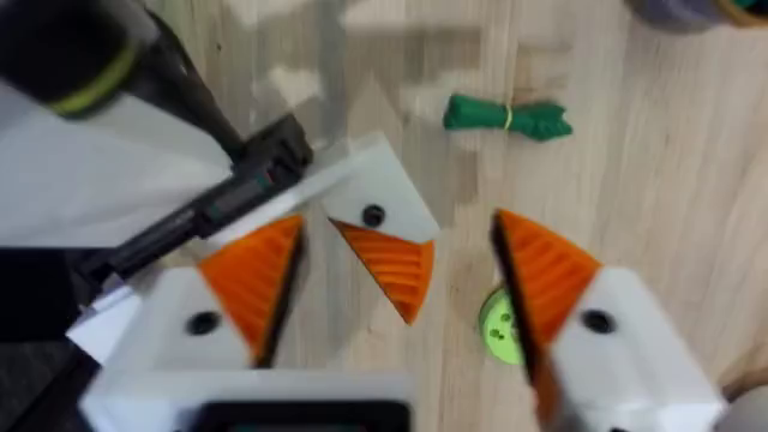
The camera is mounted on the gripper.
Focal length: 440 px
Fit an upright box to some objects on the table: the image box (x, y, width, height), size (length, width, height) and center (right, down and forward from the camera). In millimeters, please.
green tied bundle: [443, 94, 129, 48]; [98, 28, 30]; [99, -80, 356] mm

